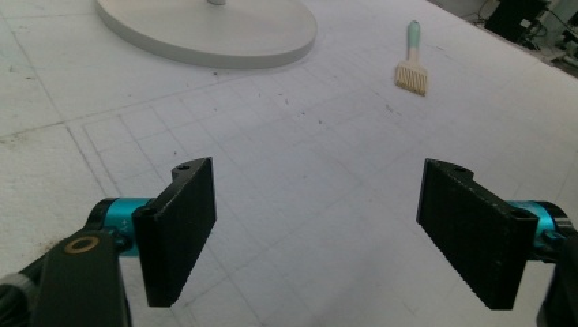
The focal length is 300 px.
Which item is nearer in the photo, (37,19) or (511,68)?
(37,19)

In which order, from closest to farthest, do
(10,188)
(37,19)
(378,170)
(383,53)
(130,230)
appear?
(130,230) < (10,188) < (378,170) < (37,19) < (383,53)

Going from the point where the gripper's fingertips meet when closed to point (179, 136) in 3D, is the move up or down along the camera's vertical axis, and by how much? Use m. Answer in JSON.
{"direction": "up", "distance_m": 0.024}

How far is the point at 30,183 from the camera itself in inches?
5.43

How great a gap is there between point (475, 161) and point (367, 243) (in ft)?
0.449

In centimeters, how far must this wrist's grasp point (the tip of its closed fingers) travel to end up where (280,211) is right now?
5.2

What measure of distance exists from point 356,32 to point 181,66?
0.226m

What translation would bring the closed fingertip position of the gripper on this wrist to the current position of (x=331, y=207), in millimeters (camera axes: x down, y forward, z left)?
(18, 56, -15)

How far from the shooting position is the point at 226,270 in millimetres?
132

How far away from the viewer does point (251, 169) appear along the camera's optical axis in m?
0.175

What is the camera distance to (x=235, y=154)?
18.0 cm

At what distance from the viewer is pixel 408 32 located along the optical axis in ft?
1.314

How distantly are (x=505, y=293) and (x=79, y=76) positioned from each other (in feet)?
0.798

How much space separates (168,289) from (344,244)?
103 millimetres

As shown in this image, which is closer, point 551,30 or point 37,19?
point 37,19

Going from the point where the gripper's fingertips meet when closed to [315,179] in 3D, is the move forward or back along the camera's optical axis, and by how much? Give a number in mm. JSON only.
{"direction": "forward", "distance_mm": 68}

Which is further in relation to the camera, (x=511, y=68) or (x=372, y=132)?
(x=511, y=68)

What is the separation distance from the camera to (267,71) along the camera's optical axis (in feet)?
0.822

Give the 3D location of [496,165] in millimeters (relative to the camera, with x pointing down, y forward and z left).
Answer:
(2, 237, -168)

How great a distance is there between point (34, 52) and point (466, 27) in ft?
1.862

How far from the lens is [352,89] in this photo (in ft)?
0.864

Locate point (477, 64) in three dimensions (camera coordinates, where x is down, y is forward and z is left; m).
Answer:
(-0.128, 0.381, -0.244)

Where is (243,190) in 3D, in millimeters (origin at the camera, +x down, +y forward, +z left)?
(15, 164, 25)

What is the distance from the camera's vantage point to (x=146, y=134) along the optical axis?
0.571 feet

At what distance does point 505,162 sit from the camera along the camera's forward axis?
242 mm

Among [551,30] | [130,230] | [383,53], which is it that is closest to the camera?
[130,230]

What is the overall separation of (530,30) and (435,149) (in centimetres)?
283.9
